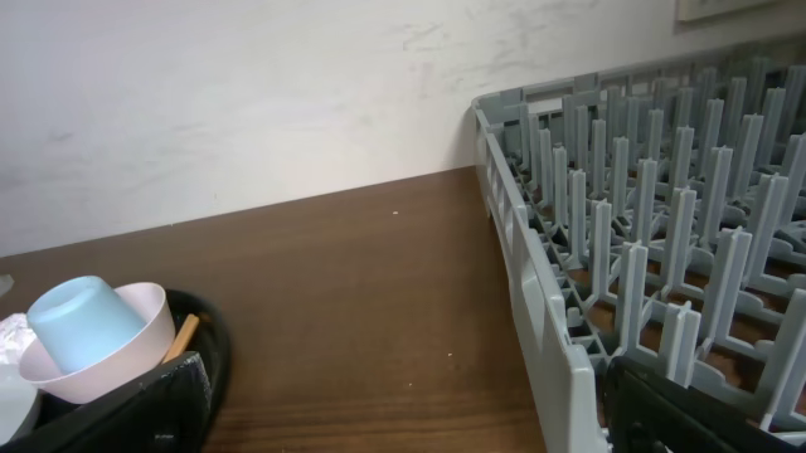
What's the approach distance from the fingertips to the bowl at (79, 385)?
16.0 cm.

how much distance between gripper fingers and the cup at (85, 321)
33.9 cm.

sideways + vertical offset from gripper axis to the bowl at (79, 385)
Left 24.9 cm; down 17.3 cm.

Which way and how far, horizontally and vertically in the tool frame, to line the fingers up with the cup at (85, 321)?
Left 25.0 cm; down 13.2 cm.

